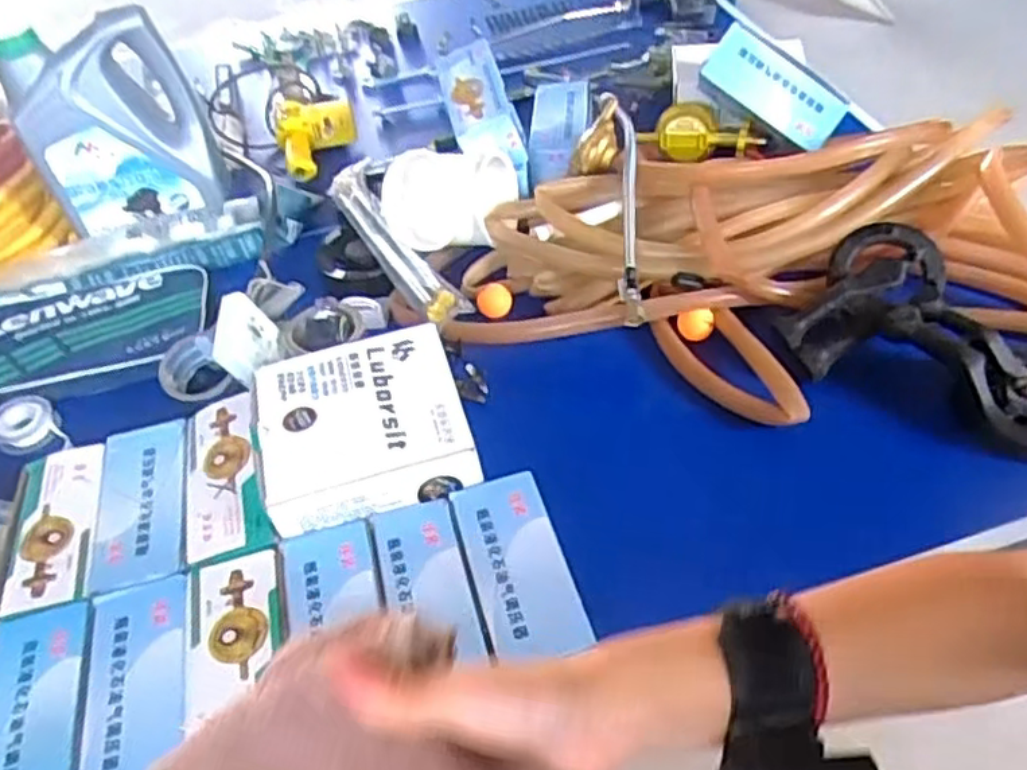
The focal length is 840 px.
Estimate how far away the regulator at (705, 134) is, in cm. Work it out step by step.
Endpoints: (638, 140), (750, 126)
True size: about 15.7 cm
Size in pixels = sqrt((750 - 638)^2 + (140 - 126)^2) = 113 px
Distance = focal length * true size / size in pixels = 840 * 15.7 / 113 = 116.7 cm
